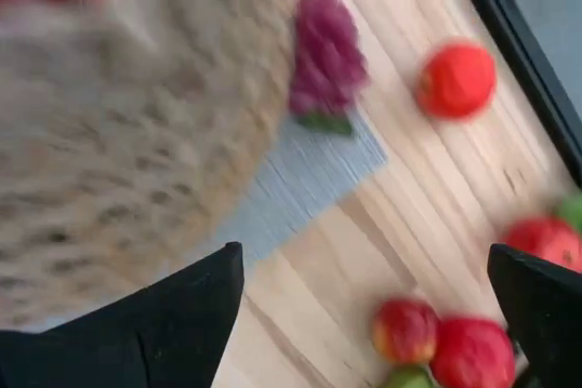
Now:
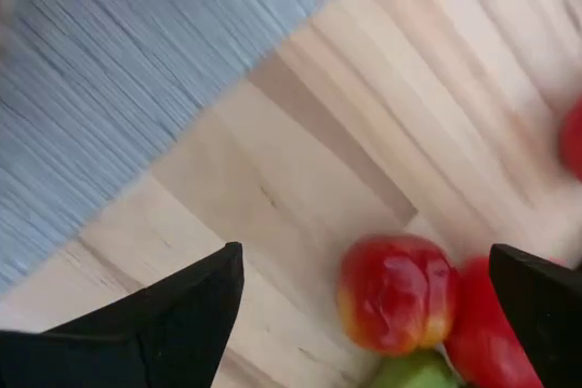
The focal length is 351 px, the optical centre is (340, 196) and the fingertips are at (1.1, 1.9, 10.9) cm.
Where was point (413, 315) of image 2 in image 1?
[417, 340]
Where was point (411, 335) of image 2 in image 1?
[415, 352]
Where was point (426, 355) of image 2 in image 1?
[417, 370]
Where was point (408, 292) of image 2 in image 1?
[415, 328]
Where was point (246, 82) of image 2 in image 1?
[335, 206]
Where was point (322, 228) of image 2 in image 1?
[365, 289]
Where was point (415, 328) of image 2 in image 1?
[418, 348]
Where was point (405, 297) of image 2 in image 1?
[414, 329]
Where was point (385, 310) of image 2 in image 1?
[403, 336]
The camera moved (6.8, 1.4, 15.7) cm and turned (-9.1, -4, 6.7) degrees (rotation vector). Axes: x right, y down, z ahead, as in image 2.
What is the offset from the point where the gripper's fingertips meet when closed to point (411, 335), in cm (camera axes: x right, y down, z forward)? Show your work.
In image 1: (415, 352)
Lens distortion: small
Without the rotation = (415, 352) rotated by (9.1, 4, -6.7) degrees = (450, 281)
Parallax in y = 281 - 335 = -54 px
Pixels from centre = 281 - 196 = 85 px
Depth = (focal length * move down - pixels from centre * move ahead) / parallax = (351 * 1.4 - 85 * 15.7) / (-54) = (491.4 - 1334.5) / (-54) = -843.1 / (-54) = 15.6 cm
Right of the camera = (x - centre x) * depth / focal length = (411 - 340) * 15.6 / 351 = 3.2 cm
Down from the camera = (y - centre y) * depth / focal length = (335 - 196) * 15.6 / 351 = 6.2 cm
From the fingertips = (right, down, depth) - fingertips = (3.2, 6.2, 15.6) - (1.1, 1.9, 10.9) = (2.1, 4.3, 4.7) cm
Between the fingers? no
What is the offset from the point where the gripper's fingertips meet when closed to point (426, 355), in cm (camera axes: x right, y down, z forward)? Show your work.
In image 1: (417, 370)
Lens distortion: small
Without the rotation = (417, 370) rotated by (9.1, 4, -6.7) degrees = (454, 297)
Parallax in y = 297 - 355 = -58 px
Pixels from centre = 297 - 196 = 101 px
Depth = (focal length * move down - pixels from centre * move ahead) / parallax = (351 * 1.4 - 101 * 15.7) / (-58) = (491.4 - 1585.7) / (-58) = -1094.3 / (-58) = 18.9 cm
Right of the camera = (x - centre x) * depth / focal length = (426 - 340) * 18.9 / 351 = 4.6 cm
Down from the camera = (y - centre y) * depth / focal length = (355 - 196) * 18.9 / 351 = 8.6 cm
From the fingertips = (right, down, depth) - fingertips = (4.6, 8.6, 18.9) - (1.1, 1.9, 10.9) = (3.5, 6.7, 8.0) cm
Between the fingers? no
